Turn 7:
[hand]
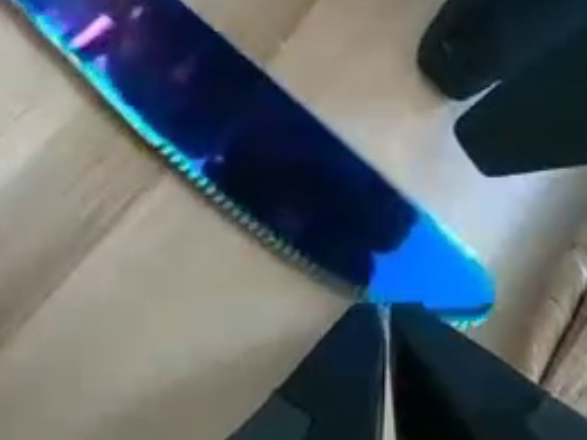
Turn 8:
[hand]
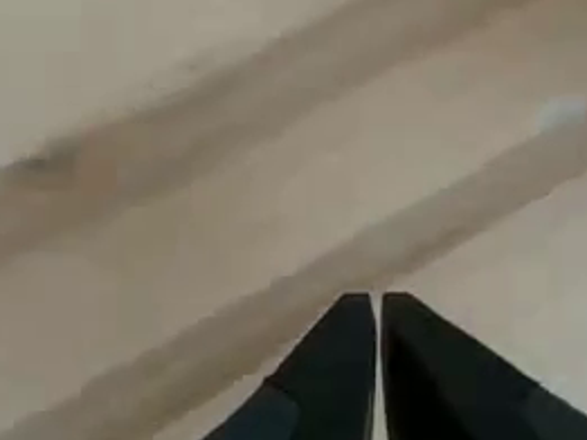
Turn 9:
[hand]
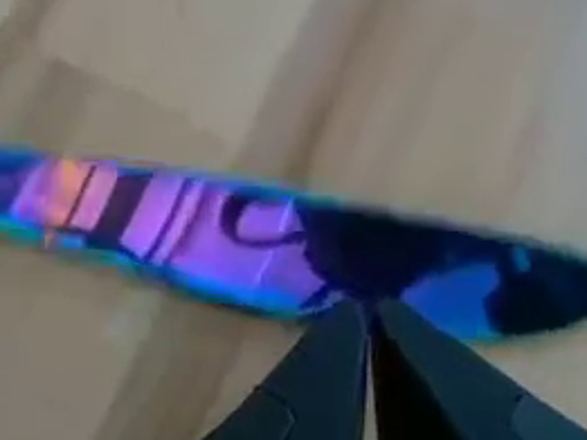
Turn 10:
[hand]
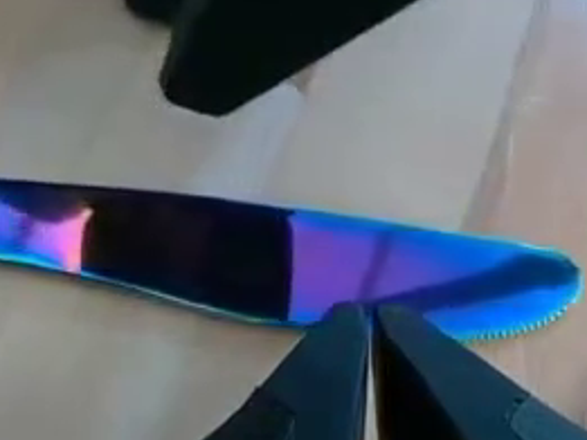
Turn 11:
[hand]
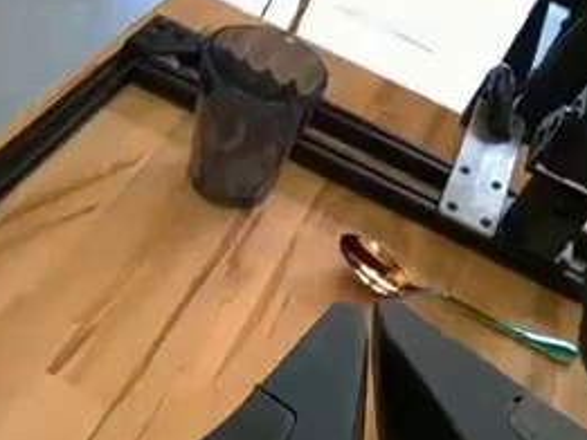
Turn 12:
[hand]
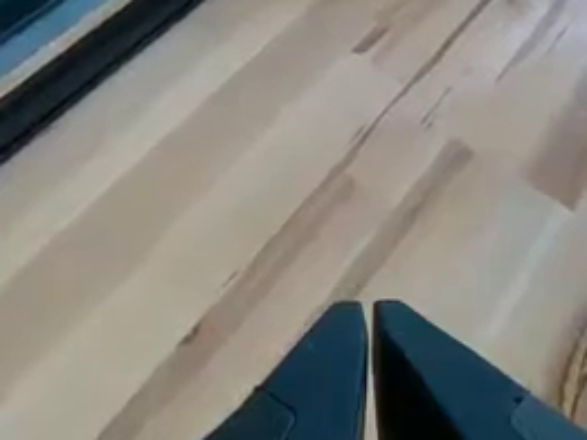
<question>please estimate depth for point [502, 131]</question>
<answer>Around 19 in.</answer>
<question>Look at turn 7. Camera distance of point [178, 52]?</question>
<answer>Around 4 in.</answer>
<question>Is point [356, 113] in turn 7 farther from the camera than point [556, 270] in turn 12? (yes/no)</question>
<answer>No.</answer>
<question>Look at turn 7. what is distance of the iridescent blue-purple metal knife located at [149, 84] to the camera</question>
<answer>Around 4 in.</answer>
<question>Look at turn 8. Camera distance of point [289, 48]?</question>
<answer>Around 6 in.</answer>
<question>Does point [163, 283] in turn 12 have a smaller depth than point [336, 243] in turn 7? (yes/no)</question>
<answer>No.</answer>
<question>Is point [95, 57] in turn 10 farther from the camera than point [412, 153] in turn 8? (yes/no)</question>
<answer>No.</answer>
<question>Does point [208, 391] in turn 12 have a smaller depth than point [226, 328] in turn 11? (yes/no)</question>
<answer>Yes.</answer>
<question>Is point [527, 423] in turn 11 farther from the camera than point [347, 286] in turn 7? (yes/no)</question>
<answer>No.</answer>
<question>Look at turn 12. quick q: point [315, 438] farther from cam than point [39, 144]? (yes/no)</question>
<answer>No.</answer>
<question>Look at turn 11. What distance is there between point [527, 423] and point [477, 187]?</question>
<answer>Around 23 in.</answer>
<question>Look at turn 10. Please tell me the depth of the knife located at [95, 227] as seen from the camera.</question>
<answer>Around 4 in.</answer>
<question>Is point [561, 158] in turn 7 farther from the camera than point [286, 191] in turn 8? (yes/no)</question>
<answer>No.</answer>
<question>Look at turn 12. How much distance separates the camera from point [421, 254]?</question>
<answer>Around 16 in.</answer>
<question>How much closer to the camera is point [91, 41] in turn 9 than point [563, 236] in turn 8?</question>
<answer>2 in.</answer>
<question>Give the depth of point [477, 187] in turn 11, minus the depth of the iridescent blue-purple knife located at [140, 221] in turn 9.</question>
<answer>20 in.</answer>
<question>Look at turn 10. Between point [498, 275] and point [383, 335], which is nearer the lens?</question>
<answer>Point [383, 335].</answer>
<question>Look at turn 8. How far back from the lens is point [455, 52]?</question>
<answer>Around 6 in.</answer>
